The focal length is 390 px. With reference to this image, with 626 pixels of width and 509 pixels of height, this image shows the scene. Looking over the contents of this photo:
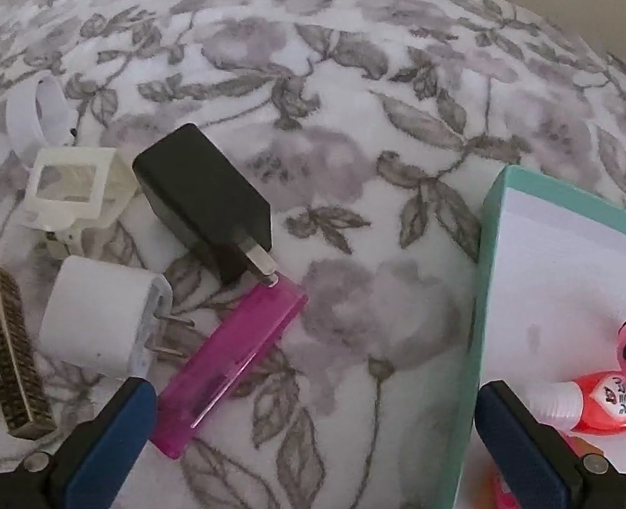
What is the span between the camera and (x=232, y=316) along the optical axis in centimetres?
13.7

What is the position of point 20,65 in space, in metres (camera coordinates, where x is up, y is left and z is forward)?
(0.174, 0.263, 0.240)

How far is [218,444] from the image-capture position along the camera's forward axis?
12.5 cm

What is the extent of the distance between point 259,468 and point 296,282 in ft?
0.242

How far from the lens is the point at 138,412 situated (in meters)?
0.090

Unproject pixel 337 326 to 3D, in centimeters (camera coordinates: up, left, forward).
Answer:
(-2.8, -0.9, 14.6)

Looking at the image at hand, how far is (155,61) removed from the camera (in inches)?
8.51

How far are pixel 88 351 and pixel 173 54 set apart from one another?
198 mm

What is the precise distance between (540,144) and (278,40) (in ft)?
0.566

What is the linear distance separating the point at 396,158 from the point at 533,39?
0.217m

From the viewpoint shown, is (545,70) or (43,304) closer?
(43,304)

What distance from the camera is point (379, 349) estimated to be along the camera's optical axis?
0.142 m

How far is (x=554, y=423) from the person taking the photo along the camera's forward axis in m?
0.111

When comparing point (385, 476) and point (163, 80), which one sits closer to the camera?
point (385, 476)

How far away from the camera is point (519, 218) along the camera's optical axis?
16.6 cm

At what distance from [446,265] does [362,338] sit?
0.163ft

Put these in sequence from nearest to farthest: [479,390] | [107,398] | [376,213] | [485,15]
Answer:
[479,390] < [107,398] < [376,213] < [485,15]

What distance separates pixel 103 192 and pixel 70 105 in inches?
4.65

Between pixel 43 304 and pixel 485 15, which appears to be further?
pixel 485 15

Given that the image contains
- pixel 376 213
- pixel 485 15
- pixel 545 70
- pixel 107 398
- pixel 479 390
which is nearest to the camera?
pixel 479 390

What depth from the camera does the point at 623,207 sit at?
179 millimetres

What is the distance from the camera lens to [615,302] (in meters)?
0.148

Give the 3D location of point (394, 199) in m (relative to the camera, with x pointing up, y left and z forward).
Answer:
(0.025, -0.037, 0.172)
